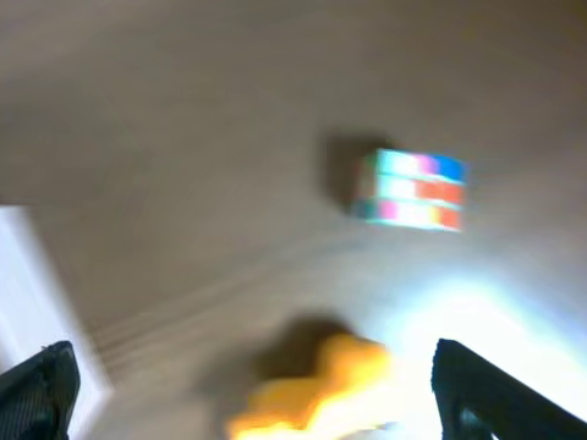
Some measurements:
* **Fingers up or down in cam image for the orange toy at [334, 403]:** down
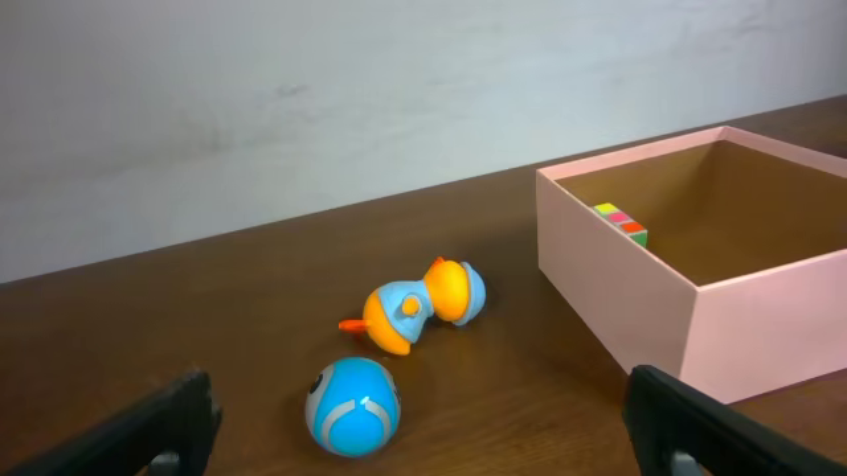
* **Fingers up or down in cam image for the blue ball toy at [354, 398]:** down
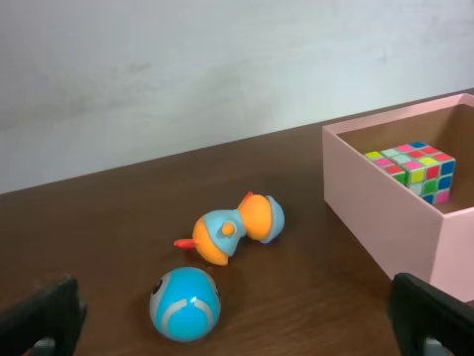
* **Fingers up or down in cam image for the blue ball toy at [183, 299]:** down
